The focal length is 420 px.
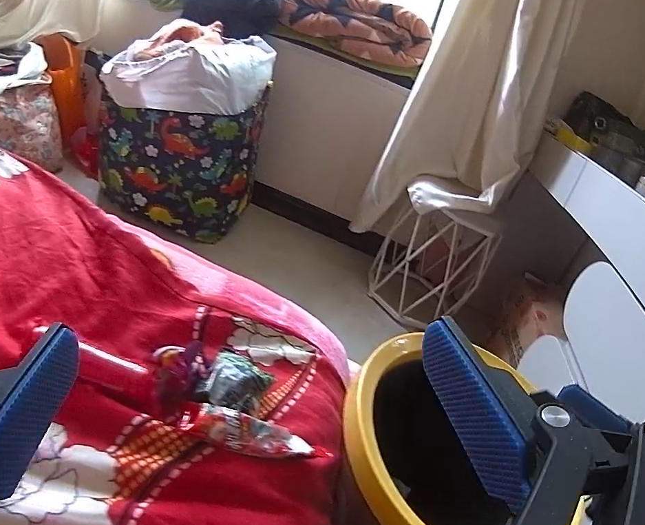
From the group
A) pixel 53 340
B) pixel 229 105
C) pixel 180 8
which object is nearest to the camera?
pixel 53 340

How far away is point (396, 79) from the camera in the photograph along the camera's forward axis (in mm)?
1354

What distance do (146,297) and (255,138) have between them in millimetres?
1032

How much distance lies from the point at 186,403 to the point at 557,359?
0.81 meters

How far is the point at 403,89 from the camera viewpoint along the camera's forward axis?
135.1 cm

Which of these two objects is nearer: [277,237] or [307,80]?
[307,80]

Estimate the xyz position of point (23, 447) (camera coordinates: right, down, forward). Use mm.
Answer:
(-63, 44, 70)

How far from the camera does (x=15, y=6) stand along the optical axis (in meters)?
1.04

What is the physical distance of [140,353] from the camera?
30.4cm

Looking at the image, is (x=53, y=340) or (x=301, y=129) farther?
(x=301, y=129)

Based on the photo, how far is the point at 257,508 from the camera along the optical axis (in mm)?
244

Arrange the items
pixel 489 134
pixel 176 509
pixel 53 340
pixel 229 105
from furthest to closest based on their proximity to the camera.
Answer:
pixel 489 134, pixel 229 105, pixel 176 509, pixel 53 340

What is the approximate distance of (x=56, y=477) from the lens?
193 millimetres

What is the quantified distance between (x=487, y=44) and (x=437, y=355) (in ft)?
4.25

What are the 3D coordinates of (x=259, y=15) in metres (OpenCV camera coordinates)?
(-0.190, -0.835, 1.255)

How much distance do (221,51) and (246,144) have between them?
0.29m

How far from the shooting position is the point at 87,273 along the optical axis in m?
0.33

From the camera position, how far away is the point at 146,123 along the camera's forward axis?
105.9 centimetres

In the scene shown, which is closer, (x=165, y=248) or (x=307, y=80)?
(x=165, y=248)

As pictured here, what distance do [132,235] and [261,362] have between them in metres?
0.16

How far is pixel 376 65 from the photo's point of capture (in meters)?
1.34

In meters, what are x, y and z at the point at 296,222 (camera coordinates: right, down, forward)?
(-0.102, -0.157, 1.652)

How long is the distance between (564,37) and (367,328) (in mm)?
1113
